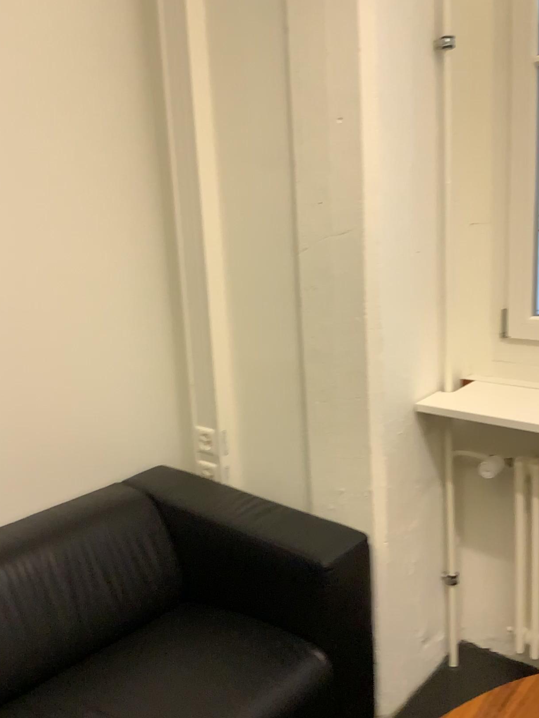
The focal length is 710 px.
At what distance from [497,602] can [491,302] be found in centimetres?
97

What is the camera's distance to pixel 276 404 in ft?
7.07

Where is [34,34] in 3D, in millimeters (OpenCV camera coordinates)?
(-629, -872, 1880)

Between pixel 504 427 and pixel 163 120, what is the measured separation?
4.42ft

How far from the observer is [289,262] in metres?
2.01

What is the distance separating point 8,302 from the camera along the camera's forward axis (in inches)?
75.4

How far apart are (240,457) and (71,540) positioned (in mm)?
612

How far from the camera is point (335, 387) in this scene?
194cm

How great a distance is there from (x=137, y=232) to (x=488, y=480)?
1339 mm

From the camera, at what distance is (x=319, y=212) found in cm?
188

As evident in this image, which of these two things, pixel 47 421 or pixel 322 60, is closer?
pixel 322 60

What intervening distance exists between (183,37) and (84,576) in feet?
4.93

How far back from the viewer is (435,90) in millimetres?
1886

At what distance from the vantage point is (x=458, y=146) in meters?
1.97

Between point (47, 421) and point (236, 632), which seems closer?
point (236, 632)

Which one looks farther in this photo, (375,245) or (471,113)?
(471,113)

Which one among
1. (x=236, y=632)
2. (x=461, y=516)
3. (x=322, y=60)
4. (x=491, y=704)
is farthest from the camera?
(x=461, y=516)

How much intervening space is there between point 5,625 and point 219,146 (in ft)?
4.56

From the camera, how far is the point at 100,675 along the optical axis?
5.75ft

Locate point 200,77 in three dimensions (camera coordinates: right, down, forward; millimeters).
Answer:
(-198, -805, 1999)

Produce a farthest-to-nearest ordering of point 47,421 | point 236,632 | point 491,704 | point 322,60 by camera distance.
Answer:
point 47,421, point 236,632, point 322,60, point 491,704

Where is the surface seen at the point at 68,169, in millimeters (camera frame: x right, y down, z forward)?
(-574, -539, 2002)

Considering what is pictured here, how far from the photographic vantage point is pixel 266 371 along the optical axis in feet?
7.06
